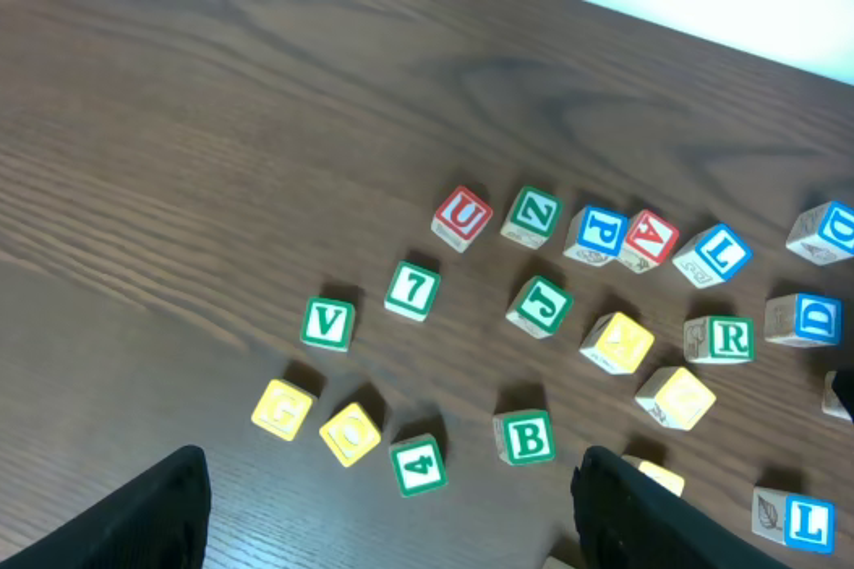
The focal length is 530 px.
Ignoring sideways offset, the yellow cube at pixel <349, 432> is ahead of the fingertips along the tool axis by 19.0 cm.
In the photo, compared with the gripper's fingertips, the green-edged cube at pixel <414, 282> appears higher.
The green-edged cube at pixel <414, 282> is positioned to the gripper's right.
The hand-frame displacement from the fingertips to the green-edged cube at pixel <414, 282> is 1.8 cm to the right, 7.7 cm down and 24.7 cm forward.
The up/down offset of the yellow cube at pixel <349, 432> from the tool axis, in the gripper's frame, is 15.4 cm down.
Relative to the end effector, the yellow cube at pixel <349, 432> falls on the left.
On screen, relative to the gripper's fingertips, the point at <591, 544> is lower.
